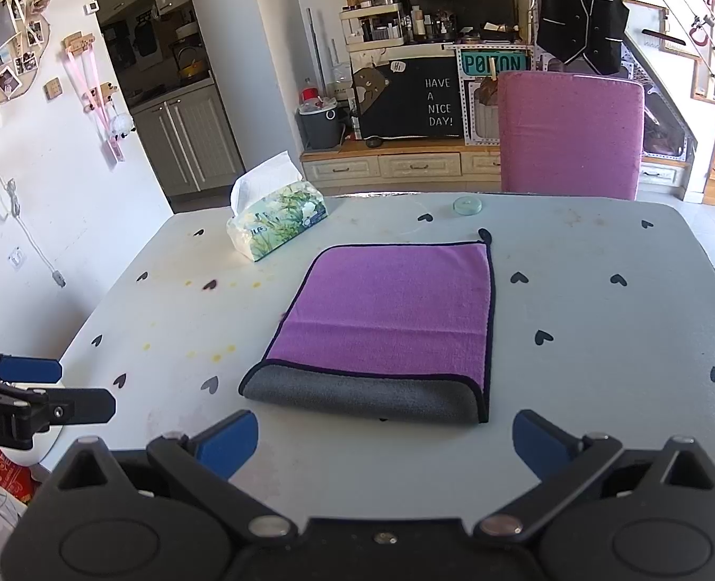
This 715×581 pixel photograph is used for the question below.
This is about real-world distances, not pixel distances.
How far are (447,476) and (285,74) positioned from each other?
92.65 inches

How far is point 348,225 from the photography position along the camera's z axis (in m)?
0.72

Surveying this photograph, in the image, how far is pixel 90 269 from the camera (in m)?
1.08

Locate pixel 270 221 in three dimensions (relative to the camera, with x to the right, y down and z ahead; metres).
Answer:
(-0.153, -0.122, 0.675)

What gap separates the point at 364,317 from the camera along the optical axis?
532 mm

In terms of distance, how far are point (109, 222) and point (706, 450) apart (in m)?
1.56

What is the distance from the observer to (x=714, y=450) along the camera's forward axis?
26.9 cm

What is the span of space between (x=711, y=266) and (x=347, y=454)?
63.9 cm

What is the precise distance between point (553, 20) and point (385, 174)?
131.5 centimetres

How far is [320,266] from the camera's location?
0.64 m

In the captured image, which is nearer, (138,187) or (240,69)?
(138,187)

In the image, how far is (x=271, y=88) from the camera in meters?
2.06

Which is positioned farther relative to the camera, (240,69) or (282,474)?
(240,69)

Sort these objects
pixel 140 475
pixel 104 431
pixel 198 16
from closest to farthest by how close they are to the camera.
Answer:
pixel 140 475 → pixel 104 431 → pixel 198 16

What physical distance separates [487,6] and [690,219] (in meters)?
1.69

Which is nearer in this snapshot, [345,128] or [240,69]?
[240,69]

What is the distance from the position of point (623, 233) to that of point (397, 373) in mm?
465

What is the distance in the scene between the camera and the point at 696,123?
4.698 ft

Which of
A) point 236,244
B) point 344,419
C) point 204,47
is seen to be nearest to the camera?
point 344,419

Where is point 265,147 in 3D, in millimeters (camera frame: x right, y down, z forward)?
(-598, -914, 2363)

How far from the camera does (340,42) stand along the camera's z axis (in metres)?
2.21

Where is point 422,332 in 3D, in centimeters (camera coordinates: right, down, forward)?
(8.2, 5.2, 49.1)

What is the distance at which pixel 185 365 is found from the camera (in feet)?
1.76
